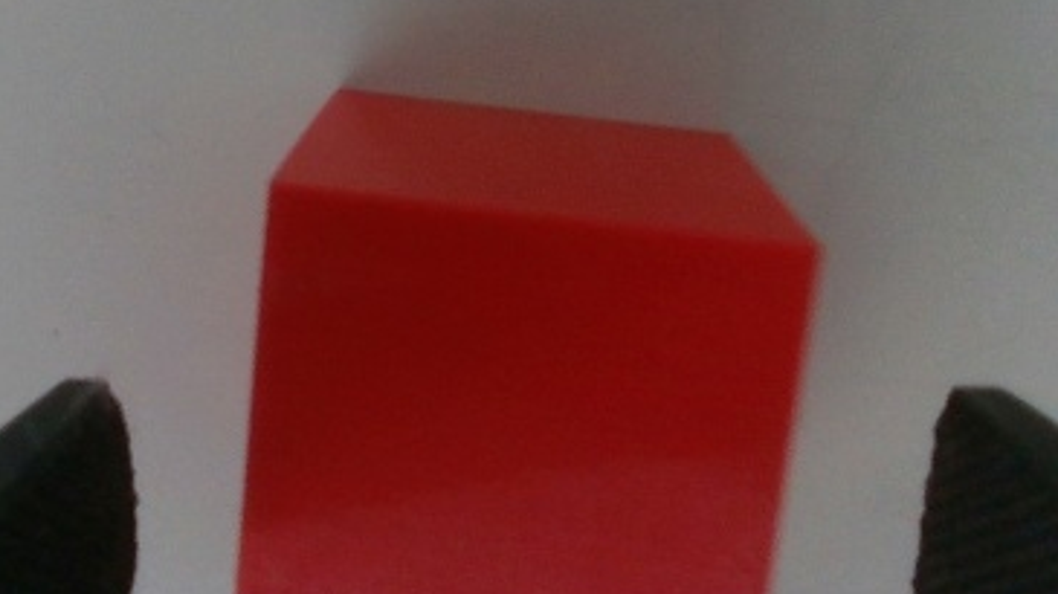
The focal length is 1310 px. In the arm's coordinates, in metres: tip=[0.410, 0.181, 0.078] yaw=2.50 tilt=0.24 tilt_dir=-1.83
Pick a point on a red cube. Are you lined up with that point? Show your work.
Red cube: at (523, 369)
Where the gripper would land: (532, 463)
Offset right in the image ~ -0.002 m
Offset up in the image ~ 0.009 m
Image right, in the arm's axes = (cos(yaw), sin(yaw)) = (cos(2.50), sin(2.50)) = (-0.801, 0.598)
Image up, in the arm's axes = (-sin(yaw), cos(yaw)) = (-0.598, -0.801)
Move = offset right * image right + offset up * image up = -0.002 * (-0.801, 0.598) + 0.009 * (-0.598, -0.801) = (-0.004, -0.008) m
Goal = tip + move = (0.410, 0.181) + (-0.004, -0.008) = (0.406, 0.173) m
Distance to move = sqrt((-0.004)**2 + (-0.008)**2) = 0.009 m
Lined up (within 0.02 m)? 0.009 < 0.02, so yes
